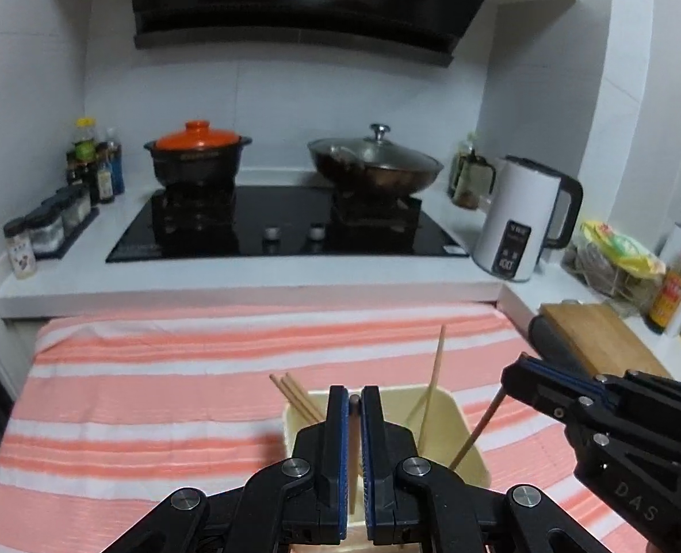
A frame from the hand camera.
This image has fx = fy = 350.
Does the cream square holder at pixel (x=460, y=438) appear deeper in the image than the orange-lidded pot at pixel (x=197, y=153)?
no
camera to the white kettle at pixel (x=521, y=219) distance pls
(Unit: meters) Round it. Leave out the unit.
0.62
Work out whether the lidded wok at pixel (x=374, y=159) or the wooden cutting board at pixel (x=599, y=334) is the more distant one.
lidded wok
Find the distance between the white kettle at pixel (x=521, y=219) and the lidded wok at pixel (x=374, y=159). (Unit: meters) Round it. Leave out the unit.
0.32
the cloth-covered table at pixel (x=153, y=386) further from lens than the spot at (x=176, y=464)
yes
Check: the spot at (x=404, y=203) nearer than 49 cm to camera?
no
